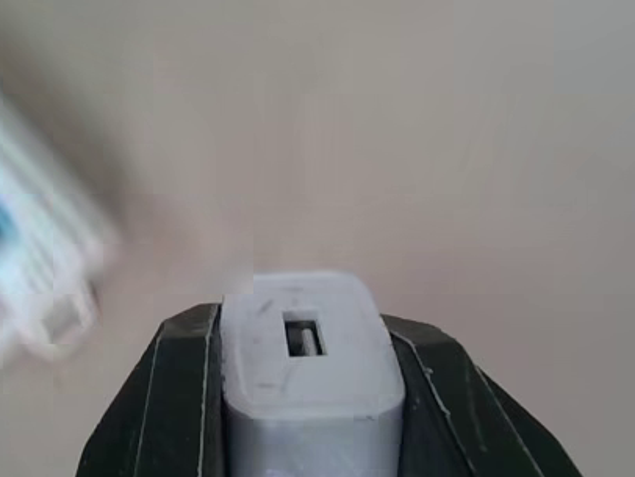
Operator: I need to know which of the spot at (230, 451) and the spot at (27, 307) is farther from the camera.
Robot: the spot at (27, 307)
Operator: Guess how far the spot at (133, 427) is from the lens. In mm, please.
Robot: 64mm
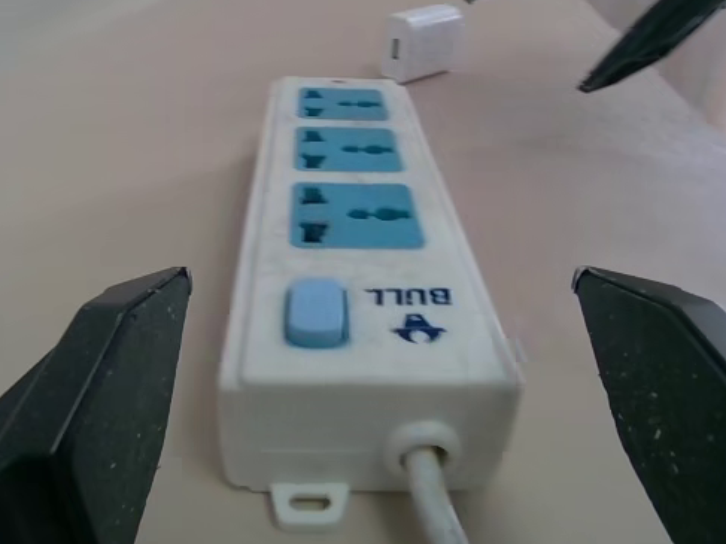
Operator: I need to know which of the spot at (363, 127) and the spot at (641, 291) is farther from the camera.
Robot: the spot at (363, 127)
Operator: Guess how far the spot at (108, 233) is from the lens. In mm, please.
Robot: 207mm
